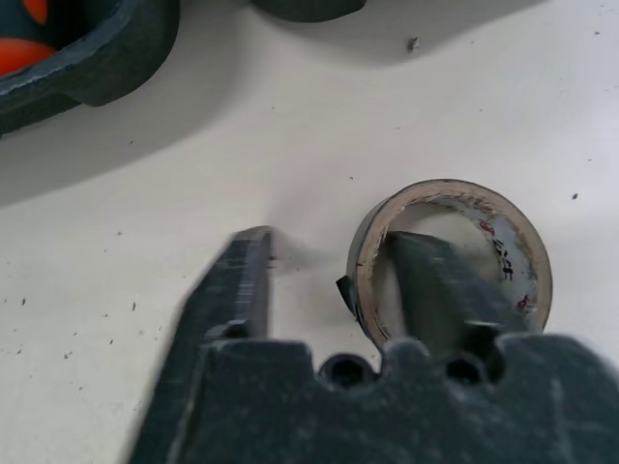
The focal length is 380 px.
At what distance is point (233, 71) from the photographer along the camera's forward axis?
111mm

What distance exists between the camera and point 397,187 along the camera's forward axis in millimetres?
108

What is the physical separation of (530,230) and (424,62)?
57mm

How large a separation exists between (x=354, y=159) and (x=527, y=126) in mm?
53

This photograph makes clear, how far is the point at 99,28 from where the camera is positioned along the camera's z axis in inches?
3.24

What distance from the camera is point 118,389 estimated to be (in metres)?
0.108

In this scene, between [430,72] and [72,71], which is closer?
[72,71]

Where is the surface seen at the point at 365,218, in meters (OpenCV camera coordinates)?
(0.017, -0.003, 0.107)

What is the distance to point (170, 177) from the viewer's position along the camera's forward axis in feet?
0.359

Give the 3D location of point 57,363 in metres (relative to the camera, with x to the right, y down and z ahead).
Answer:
(-0.071, 0.039, 0.108)

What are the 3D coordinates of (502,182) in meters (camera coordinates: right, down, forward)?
(0.057, -0.014, 0.109)

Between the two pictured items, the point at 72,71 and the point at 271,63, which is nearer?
the point at 72,71

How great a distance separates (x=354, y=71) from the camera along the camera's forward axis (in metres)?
0.112

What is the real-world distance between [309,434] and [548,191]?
3.97 inches

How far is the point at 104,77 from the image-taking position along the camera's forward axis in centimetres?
9.4

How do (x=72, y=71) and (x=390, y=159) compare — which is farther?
(x=390, y=159)

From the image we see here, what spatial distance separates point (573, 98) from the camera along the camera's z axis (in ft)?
0.373

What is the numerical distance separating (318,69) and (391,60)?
0.022 m

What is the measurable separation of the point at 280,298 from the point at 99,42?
7.5 cm

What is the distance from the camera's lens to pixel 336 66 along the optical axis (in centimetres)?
11.1

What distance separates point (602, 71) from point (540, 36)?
0.022m
